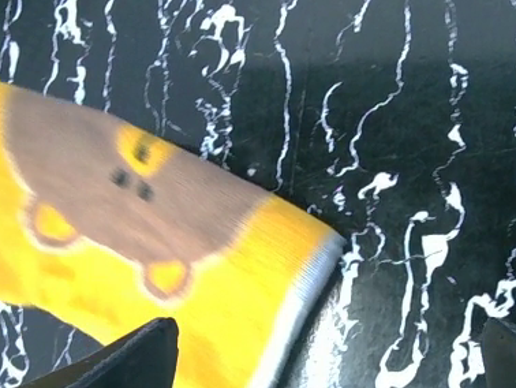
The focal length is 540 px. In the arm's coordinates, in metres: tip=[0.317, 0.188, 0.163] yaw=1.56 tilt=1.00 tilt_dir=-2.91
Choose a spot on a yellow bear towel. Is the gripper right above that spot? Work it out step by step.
Yellow bear towel: at (73, 215)
Spot straight below the gripper: (429, 319)
Gap right in the image ≈ -0.206 m
Gap up in the image ≈ 0.065 m
Image right, in the arm's axes = (cos(yaw), sin(yaw)) = (cos(1.56), sin(1.56)) = (0.011, 1.000)
Image up, in the arm's axes = (-sin(yaw), cos(yaw)) = (-1.000, 0.011)
Move = gap right * image right + gap up * image up = -0.206 * (0.011, 1.000) + 0.065 * (-1.000, 0.011) = (-0.067, -0.205) m
Goal = tip + move = (0.317, 0.188) + (-0.067, -0.205) = (0.250, -0.017) m
Distance to move = sqrt((-0.067)^2 + (-0.205)^2) = 0.216 m
Lined up (within 0.02 m)? 0.216 >= 0.02, so no
